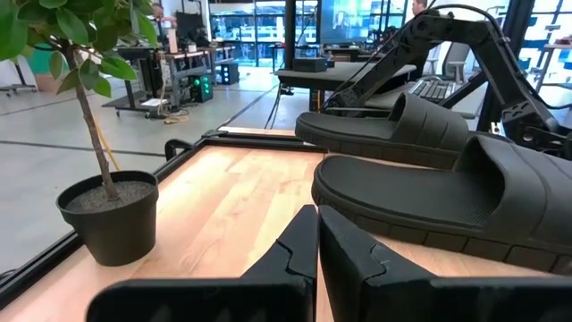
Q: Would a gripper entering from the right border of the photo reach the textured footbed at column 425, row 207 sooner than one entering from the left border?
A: yes
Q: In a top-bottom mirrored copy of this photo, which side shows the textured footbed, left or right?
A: right
